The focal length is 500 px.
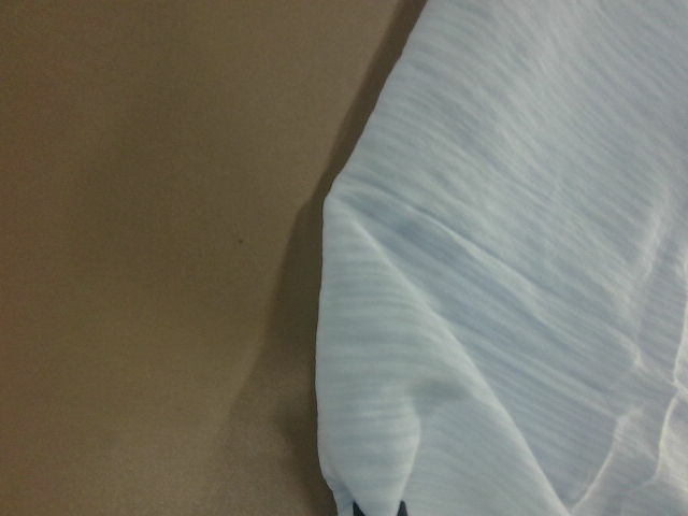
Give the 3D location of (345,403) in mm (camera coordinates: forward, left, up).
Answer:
(146, 0, -42)

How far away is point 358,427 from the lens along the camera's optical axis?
0.471ft

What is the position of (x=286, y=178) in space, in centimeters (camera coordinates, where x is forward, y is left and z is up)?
(16.1, 1.9, 2.6)

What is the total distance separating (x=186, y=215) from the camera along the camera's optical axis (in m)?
0.154

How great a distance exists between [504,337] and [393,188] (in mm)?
69

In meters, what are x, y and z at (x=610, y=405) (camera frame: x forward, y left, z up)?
(0.199, -0.106, -0.058)

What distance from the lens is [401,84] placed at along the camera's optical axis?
166 millimetres

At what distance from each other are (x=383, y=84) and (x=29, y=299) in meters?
0.128

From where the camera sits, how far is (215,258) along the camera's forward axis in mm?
158

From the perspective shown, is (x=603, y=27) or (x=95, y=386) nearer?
(x=95, y=386)

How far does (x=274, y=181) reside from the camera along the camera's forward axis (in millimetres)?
160

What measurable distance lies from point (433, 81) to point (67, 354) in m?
0.144

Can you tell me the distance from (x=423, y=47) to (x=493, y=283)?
0.278 ft

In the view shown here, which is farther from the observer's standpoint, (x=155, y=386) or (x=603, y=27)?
(x=603, y=27)

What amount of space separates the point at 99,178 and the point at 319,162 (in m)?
0.067

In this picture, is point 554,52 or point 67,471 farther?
point 554,52

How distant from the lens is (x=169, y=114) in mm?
150

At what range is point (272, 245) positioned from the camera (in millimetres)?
162

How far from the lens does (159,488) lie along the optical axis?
0.525ft

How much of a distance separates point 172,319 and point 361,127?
8.7cm

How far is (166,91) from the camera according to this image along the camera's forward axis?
0.149m
